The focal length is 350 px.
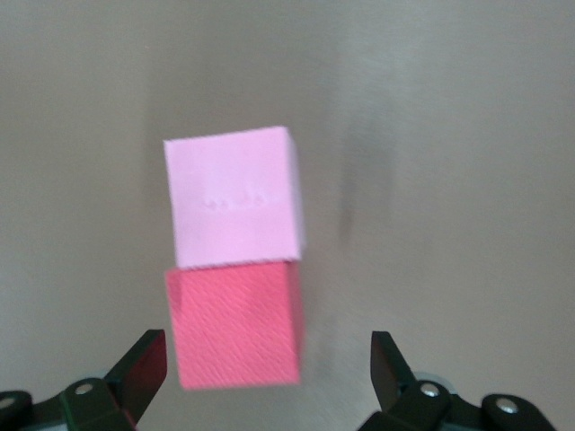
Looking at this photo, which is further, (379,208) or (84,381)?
(379,208)

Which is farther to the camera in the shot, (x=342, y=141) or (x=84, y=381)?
(x=342, y=141)

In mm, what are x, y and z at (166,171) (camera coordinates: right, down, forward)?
(-81, -31, 229)

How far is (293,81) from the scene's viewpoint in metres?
0.22

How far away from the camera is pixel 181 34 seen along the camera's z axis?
222 millimetres

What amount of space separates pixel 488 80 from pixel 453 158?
51mm

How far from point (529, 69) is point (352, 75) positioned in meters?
0.10

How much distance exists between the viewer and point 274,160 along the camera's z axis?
163 millimetres

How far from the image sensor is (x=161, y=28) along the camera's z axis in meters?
0.22

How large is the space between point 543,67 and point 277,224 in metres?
0.19

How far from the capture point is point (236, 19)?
219 millimetres

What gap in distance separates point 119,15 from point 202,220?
0.527 feet

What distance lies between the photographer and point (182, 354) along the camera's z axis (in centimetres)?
17.2

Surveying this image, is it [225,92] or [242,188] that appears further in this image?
[225,92]

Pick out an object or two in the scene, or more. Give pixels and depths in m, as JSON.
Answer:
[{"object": "loose red block", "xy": [234, 325], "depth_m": 0.168}]

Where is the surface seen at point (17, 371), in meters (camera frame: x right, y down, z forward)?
(-0.195, 0.108, 0.247)

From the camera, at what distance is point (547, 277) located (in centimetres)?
21.4

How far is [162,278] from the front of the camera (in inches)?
9.20
